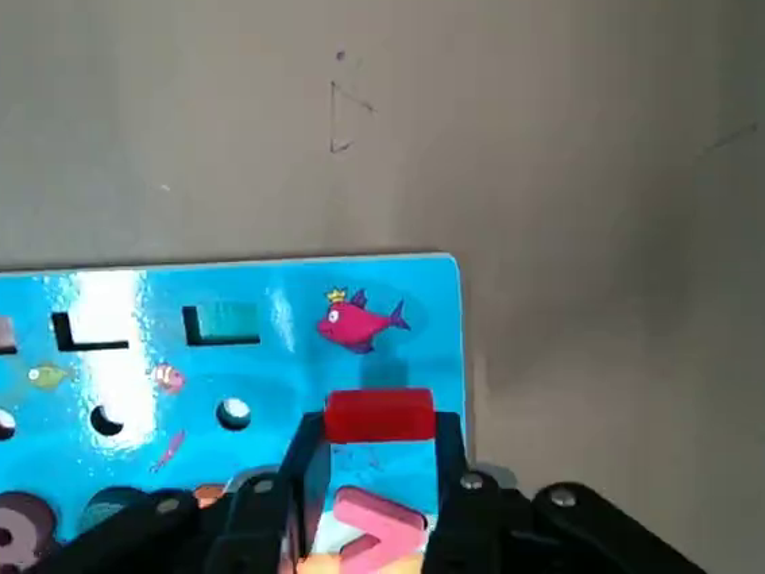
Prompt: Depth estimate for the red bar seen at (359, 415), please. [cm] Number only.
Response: 15

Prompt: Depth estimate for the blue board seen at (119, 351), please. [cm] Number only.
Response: 18

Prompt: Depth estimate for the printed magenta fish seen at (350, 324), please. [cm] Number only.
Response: 18

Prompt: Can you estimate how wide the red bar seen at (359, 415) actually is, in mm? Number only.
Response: 14

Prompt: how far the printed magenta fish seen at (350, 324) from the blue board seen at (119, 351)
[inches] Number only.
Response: 3

